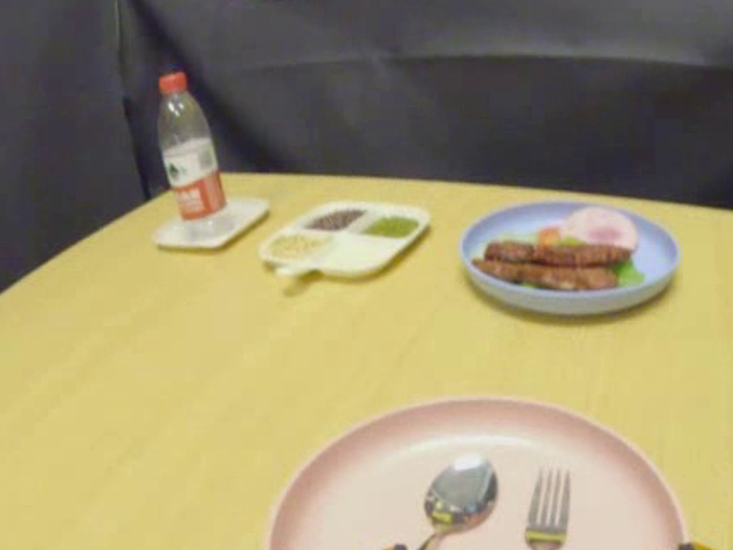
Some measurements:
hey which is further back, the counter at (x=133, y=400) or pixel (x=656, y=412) the counter at (x=133, y=400)
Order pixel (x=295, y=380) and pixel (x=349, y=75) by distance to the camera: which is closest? pixel (x=295, y=380)
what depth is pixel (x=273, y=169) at 97.5 cm
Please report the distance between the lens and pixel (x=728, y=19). 54.8 cm
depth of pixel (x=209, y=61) 94.7 cm
